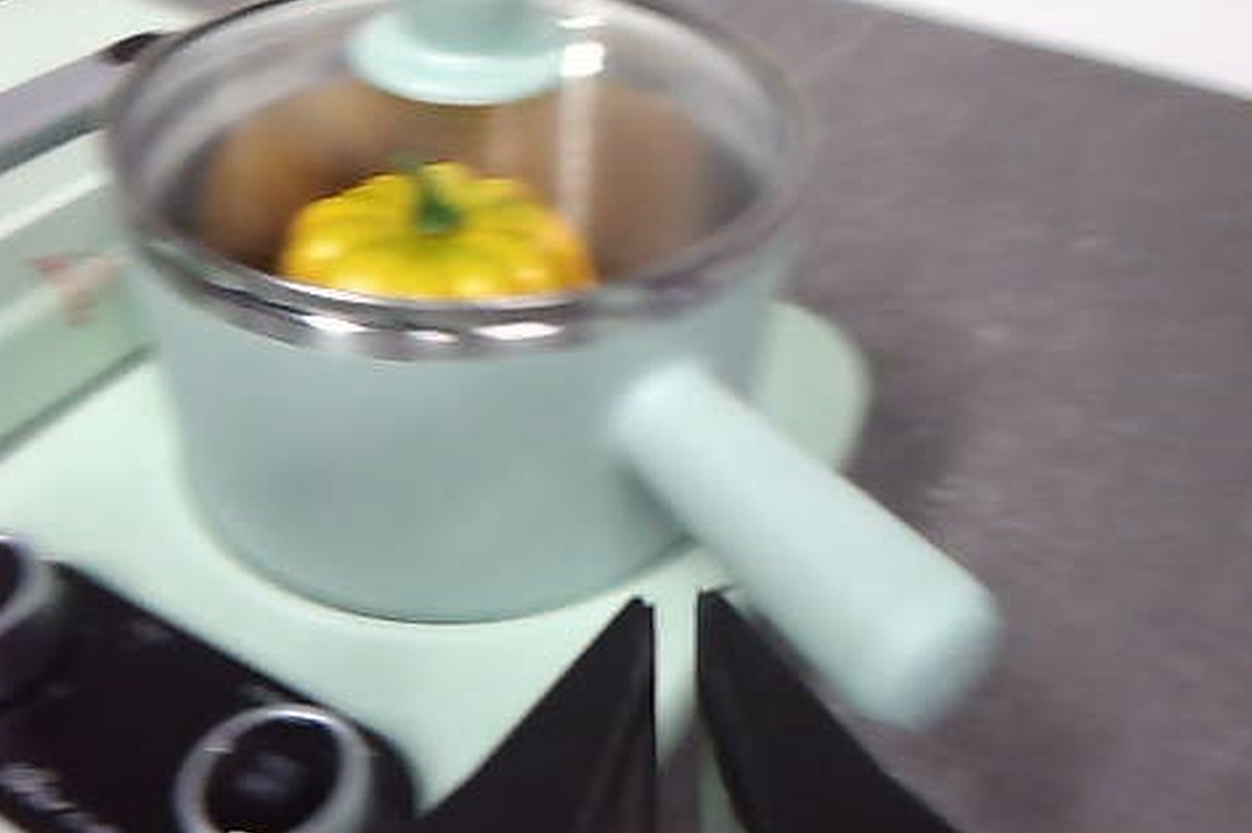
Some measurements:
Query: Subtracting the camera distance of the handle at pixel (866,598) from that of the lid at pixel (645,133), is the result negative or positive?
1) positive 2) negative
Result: 1
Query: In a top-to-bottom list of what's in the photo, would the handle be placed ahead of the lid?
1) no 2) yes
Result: 1
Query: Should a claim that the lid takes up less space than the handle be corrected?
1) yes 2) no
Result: 1
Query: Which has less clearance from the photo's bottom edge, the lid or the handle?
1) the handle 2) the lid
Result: 1
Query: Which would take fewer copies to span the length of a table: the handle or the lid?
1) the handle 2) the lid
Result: 2
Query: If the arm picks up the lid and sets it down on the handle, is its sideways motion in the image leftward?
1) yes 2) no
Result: 2
